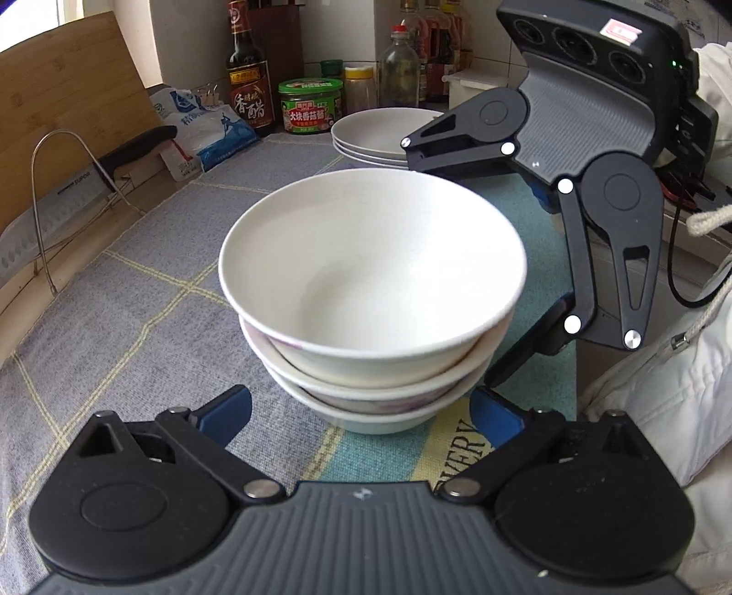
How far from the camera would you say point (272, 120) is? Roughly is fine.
Roughly 49 centimeters.
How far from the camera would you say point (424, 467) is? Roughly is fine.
Roughly 15 centimeters.
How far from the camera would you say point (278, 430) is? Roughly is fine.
Roughly 16 centimeters.
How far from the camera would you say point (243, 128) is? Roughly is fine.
Roughly 43 centimeters.
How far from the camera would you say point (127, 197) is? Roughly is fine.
Roughly 39 centimeters.
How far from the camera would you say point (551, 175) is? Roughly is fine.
Roughly 13 centimeters.
